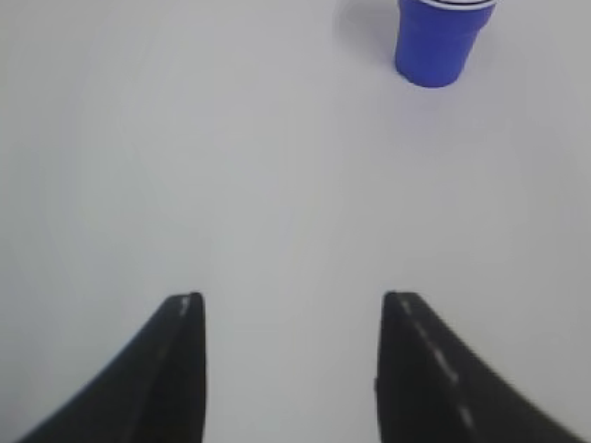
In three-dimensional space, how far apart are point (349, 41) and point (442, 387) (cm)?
46
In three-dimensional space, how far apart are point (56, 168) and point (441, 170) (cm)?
25
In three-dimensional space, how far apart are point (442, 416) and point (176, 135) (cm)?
39
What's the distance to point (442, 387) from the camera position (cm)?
9
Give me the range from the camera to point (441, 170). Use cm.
46
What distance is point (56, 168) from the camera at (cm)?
44
